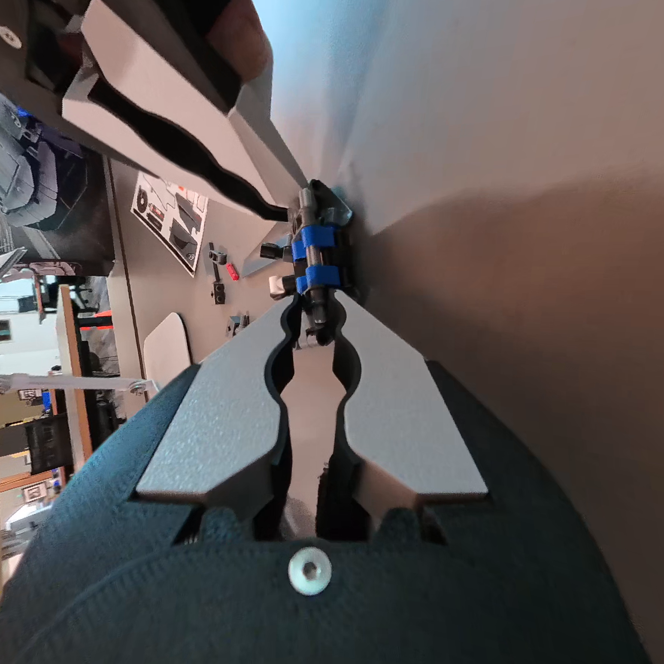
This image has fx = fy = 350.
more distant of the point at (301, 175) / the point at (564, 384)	point at (301, 175)
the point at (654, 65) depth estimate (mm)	85
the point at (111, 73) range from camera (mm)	103
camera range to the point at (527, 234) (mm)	108
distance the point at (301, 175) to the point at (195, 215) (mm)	177
